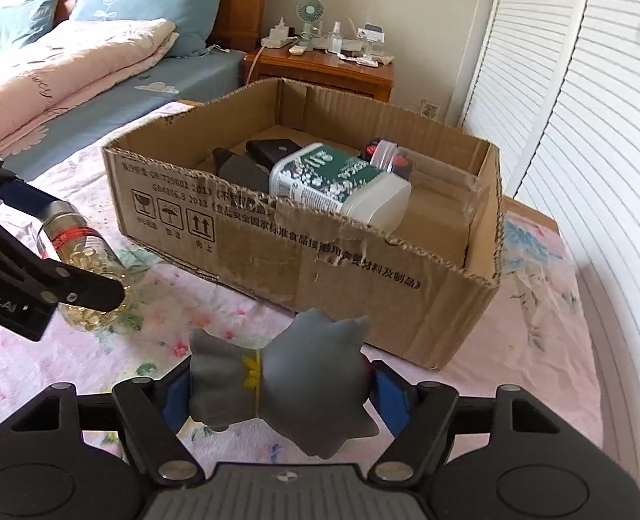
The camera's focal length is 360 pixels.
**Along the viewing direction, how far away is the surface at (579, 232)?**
Along the camera's viewing axis, the surface at (579, 232) is 46.4 centimeters out.

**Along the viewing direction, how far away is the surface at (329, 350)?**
Along the camera's viewing axis, the surface at (329, 350) is 12.6 centimeters out.

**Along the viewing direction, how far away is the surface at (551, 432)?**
Along the camera's viewing axis, the surface at (551, 432) is 6.7 centimeters out.

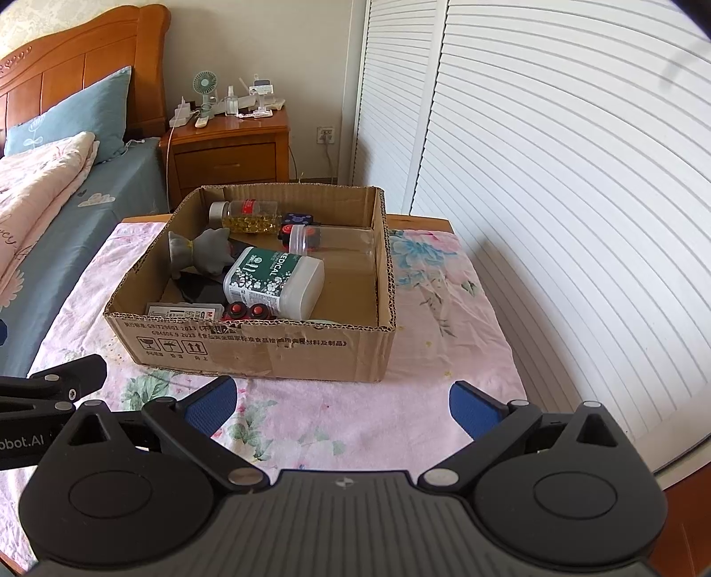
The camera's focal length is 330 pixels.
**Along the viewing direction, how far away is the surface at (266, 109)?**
Along the camera's viewing axis, the surface at (266, 109) is 113.5 centimeters out.

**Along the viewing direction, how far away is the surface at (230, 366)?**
Along the camera's viewing axis, the surface at (230, 366) is 27.7 centimeters out.

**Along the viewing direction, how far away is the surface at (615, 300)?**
Along the camera's viewing axis, the surface at (615, 300) is 29.5 centimeters out.

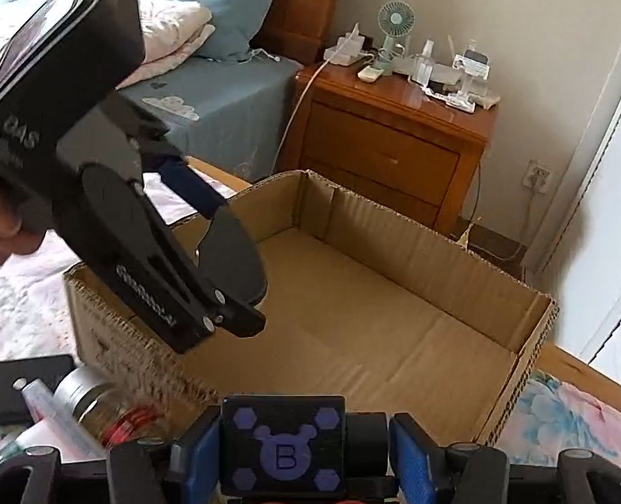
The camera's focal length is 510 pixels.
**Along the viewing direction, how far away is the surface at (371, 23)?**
Along the camera's viewing axis, the surface at (371, 23) is 140.2 centimeters out.

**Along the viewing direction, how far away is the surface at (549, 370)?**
Along the camera's viewing axis, the surface at (549, 370) is 41.0 centimeters out.

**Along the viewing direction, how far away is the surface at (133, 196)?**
Along the camera's viewing axis, the surface at (133, 196) is 21.6 centimeters out.

